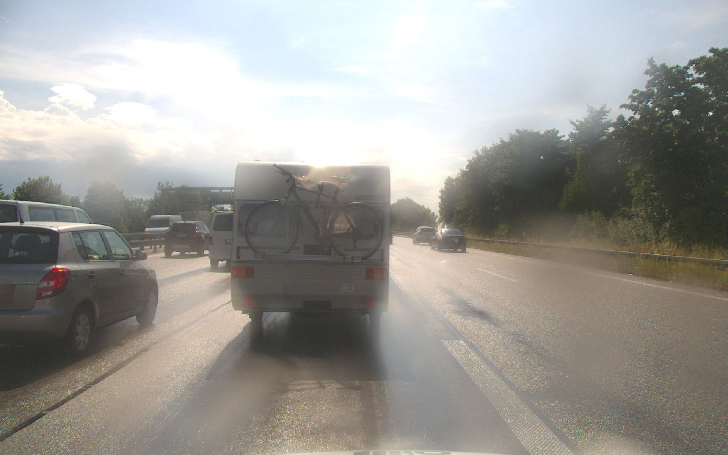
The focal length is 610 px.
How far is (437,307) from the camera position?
11.9 metres

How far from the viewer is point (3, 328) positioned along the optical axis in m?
6.04

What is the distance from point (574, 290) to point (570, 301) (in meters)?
2.39

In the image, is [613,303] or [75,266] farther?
[613,303]

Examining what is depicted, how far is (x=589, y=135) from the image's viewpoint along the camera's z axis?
42.2 metres

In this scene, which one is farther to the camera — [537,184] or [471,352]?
[537,184]

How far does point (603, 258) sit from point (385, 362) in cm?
1975

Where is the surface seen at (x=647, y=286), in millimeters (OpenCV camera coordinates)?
(7742, 1672, 17092)

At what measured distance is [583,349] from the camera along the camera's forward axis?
784 cm

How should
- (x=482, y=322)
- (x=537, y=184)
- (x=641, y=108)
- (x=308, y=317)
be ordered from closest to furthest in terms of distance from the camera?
(x=308, y=317) → (x=482, y=322) → (x=641, y=108) → (x=537, y=184)

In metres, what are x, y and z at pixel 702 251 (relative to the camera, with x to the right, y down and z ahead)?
(10.88, 0.85, 20.01)

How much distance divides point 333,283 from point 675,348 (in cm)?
459

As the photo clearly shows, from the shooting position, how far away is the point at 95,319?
291 inches

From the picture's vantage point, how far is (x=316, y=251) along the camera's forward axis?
318 inches

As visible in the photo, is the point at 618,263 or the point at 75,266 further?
the point at 618,263

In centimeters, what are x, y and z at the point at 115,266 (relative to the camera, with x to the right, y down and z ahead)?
(-334, 53, 803)

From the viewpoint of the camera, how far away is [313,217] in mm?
7798

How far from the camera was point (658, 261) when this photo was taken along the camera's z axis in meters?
21.3

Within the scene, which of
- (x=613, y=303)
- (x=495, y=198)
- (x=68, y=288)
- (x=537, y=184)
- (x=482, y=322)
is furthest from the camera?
(x=495, y=198)

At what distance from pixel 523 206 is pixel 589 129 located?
9.04 metres

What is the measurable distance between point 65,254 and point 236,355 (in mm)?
2348

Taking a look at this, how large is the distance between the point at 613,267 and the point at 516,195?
2774cm

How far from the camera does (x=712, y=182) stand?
78.1 ft
